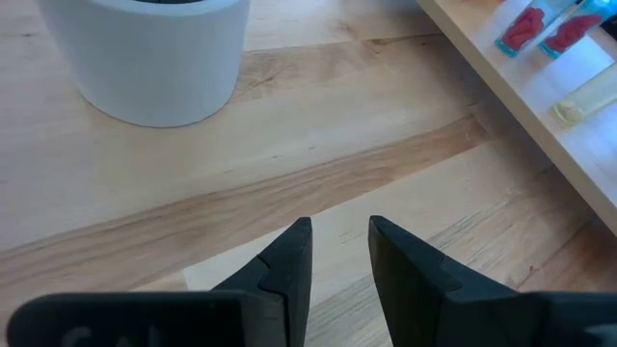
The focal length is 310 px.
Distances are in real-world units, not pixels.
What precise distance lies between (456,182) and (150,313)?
0.754ft

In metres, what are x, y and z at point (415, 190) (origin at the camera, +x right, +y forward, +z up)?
(0.071, 0.212, -0.009)

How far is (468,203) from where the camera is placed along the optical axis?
0.222m

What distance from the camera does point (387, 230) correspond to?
0.091 metres

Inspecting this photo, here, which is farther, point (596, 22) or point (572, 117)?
point (596, 22)

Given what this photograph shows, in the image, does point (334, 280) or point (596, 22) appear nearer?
point (334, 280)

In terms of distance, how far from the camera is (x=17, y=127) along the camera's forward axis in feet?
0.488

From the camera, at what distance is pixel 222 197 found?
6.52 inches

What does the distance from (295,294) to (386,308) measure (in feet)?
0.111

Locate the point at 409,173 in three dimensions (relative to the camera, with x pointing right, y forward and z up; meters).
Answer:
(0.068, 0.218, 0.002)

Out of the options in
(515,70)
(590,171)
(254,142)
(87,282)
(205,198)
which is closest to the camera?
(87,282)

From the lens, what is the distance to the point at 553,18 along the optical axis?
0.233 meters

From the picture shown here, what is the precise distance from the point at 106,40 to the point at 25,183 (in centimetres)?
7.6

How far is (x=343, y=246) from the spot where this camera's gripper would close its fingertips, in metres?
0.069

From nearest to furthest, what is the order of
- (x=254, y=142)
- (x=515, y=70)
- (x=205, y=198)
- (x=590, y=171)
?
(x=205, y=198) → (x=254, y=142) → (x=590, y=171) → (x=515, y=70)

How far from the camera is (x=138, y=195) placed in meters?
0.152

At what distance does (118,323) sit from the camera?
3.7 centimetres

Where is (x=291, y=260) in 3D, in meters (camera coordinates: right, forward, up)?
(-0.005, 0.073, -0.019)

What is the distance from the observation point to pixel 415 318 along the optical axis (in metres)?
0.069

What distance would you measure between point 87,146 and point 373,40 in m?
0.235

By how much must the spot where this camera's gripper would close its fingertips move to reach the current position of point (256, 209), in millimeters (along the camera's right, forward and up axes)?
(-39, 59, 1)

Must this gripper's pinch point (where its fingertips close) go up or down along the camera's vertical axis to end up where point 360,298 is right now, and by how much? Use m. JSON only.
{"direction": "down", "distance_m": 0.045}

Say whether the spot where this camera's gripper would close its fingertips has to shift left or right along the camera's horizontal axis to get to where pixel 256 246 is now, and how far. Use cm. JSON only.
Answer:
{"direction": "left", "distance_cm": 3.8}

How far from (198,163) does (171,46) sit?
0.062 m

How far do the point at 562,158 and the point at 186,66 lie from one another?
24.9cm

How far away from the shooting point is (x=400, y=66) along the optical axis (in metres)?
0.276

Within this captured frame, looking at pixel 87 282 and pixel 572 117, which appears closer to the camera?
pixel 87 282
